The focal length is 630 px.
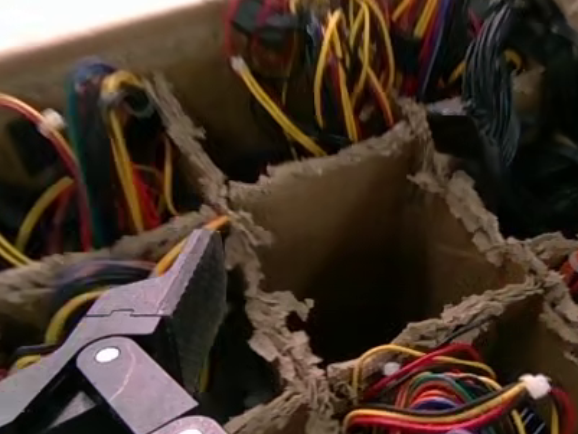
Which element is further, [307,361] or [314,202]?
[314,202]

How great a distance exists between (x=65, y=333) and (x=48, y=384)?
0.109m

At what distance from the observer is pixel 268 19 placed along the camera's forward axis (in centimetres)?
26.7

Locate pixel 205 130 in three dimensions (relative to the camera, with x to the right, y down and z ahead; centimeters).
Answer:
(-3.9, -4.1, 30.9)

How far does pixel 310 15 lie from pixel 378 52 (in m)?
0.032

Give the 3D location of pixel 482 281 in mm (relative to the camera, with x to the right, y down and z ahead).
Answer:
(80, 27, 252)

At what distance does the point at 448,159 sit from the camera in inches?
10.03

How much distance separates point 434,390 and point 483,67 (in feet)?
0.414

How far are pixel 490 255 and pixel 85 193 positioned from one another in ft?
0.498

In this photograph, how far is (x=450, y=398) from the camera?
19.4cm

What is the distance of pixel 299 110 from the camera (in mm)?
282

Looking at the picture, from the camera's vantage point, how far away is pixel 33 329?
23.3 centimetres

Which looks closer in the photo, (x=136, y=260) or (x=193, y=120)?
(x=136, y=260)

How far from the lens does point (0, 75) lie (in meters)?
0.260

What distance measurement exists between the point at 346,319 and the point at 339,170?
118 millimetres

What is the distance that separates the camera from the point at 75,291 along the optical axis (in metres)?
0.216

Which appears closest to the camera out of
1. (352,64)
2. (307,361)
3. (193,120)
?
(307,361)

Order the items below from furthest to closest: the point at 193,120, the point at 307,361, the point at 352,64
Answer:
the point at 193,120
the point at 352,64
the point at 307,361

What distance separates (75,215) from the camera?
272mm

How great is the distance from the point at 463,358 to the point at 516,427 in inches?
1.25

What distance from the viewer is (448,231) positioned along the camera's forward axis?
0.262 meters

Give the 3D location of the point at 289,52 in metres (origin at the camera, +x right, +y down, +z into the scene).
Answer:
(0.001, -0.070, 0.272)
